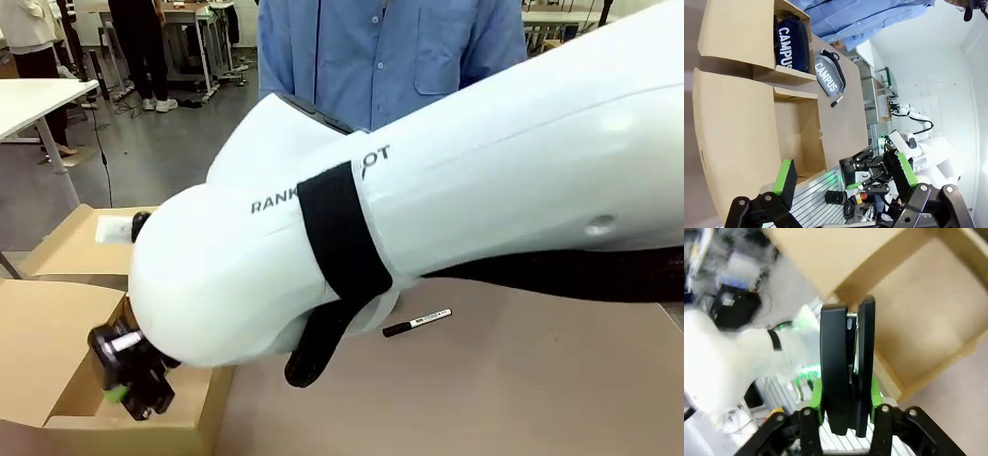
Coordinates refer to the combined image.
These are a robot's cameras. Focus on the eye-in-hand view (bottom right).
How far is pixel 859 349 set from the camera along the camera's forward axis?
4.37 inches

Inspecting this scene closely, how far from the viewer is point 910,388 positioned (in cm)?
23.3

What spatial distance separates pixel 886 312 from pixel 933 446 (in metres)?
0.26

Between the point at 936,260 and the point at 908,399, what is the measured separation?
25.3 centimetres

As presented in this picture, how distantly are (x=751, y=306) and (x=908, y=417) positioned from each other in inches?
75.23

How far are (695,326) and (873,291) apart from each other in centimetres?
32.9

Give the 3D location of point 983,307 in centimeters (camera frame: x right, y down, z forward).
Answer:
(24.7, -6.5, 21.0)

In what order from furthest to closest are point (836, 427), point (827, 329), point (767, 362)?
1. point (767, 362)
2. point (836, 427)
3. point (827, 329)

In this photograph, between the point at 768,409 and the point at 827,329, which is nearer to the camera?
the point at 827,329

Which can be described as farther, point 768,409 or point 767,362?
point 768,409

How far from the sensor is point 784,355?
38.5 cm

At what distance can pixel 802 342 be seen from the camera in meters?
0.45

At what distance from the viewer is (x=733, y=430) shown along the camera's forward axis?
637mm

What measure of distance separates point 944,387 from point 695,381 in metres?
0.40

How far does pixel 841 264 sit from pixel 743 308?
1725 millimetres

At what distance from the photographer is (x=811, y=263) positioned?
0.817ft

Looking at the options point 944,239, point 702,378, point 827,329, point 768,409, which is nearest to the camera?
point 827,329

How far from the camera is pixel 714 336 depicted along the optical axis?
0.24 m

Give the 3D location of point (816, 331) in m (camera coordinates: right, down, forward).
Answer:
(-0.056, -0.042, 0.510)

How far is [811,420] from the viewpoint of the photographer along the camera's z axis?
0.10 m

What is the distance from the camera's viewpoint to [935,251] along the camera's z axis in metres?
0.24

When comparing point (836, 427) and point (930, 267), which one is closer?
point (836, 427)

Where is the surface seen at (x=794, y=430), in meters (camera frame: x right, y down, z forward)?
(-0.027, 0.055, 0.102)
